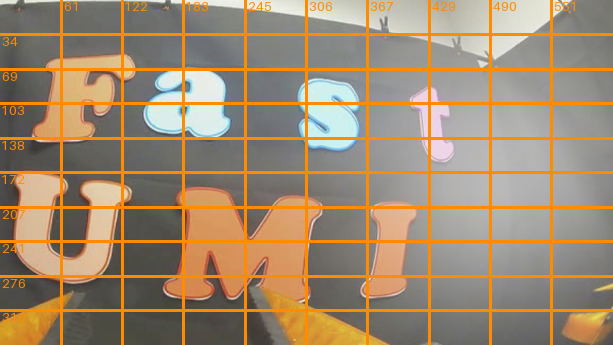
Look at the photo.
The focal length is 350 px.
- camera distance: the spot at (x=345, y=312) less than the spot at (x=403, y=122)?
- Yes.
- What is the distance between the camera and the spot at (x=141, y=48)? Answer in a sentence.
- It's roughly 0.82 m from the lens.
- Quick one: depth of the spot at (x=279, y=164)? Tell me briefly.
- About 0.84 m from the camera.
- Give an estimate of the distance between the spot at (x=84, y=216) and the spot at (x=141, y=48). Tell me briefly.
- About 0.56 m apart.
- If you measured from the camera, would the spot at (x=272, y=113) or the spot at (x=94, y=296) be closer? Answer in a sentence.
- The spot at (x=94, y=296) is closer to the camera.
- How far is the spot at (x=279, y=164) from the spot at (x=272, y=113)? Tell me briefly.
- roughly 0.15 m
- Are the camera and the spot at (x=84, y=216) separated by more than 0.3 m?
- Yes.
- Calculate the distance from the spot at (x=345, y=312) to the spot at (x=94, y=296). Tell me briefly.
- Approximately 0.62 m.
